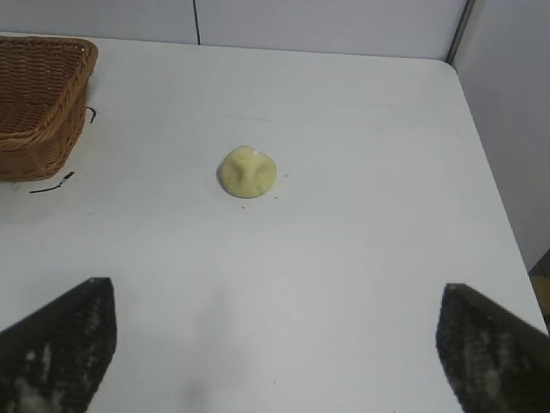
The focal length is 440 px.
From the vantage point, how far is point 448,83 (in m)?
0.638

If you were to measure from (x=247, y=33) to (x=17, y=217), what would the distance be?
41.2 cm

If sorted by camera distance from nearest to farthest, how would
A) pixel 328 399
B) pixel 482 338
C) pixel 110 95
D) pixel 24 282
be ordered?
pixel 482 338
pixel 328 399
pixel 24 282
pixel 110 95

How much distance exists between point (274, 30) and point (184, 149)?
0.262m

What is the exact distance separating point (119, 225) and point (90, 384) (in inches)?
14.12

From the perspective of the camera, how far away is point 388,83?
2.079ft

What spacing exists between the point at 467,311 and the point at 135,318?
0.327 metres

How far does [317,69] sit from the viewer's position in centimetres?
65.6

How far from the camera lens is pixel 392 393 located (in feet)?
1.128

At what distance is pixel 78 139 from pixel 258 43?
30.7 cm

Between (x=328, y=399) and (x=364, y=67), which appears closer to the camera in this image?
(x=328, y=399)

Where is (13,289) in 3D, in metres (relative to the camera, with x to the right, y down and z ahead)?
(-0.229, 0.073, 0.397)

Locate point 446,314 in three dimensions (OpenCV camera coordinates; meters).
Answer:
(0.045, 0.028, 0.118)

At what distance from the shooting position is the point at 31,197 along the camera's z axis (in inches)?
18.52

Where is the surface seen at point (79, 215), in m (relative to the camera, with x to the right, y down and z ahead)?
(-0.198, 0.009, 0.457)

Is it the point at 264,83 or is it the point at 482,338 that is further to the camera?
the point at 264,83

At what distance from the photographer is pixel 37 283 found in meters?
0.402

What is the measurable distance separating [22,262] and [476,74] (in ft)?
2.050

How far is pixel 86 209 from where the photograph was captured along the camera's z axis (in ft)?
1.514

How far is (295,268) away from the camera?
0.419 meters

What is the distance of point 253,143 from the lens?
537 mm

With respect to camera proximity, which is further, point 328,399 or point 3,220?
point 3,220

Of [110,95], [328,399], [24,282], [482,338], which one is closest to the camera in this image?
[482,338]
